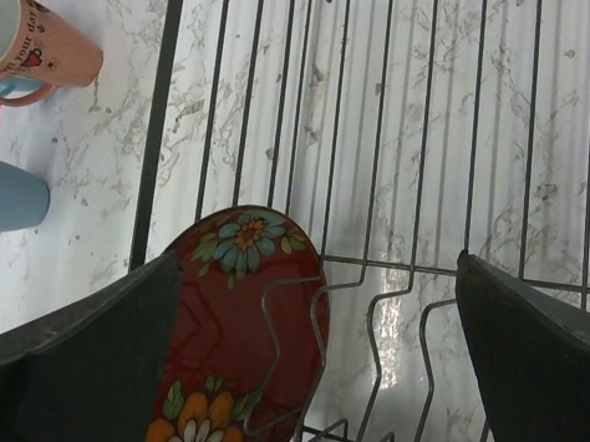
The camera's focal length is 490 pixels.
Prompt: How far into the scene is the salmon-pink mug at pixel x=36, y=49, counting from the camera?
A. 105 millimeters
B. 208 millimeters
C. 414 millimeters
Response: C.

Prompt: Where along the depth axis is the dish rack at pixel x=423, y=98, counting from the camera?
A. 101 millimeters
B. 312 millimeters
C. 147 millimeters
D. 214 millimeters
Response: B.

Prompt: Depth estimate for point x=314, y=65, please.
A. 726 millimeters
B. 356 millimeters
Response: B.

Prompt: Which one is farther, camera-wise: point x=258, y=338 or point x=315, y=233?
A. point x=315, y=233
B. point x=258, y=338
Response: A.

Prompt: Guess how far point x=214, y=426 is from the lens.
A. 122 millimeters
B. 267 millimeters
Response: B.

